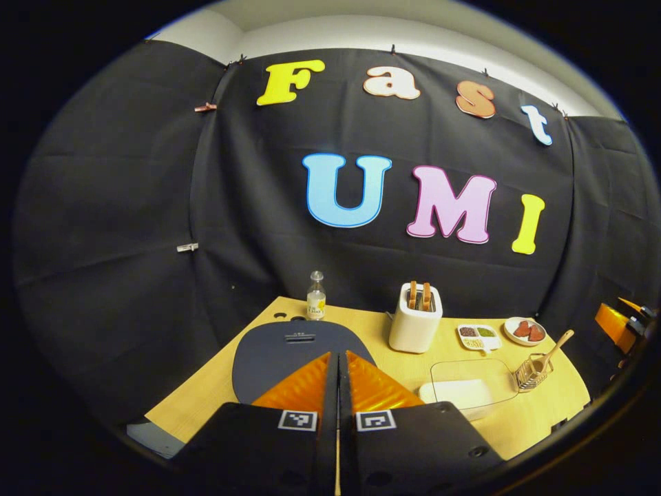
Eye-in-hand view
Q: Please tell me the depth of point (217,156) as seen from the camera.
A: About 78.9 cm.
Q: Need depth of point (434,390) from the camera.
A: About 36.8 cm.
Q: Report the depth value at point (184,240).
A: About 78.2 cm.
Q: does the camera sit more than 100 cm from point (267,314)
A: No.
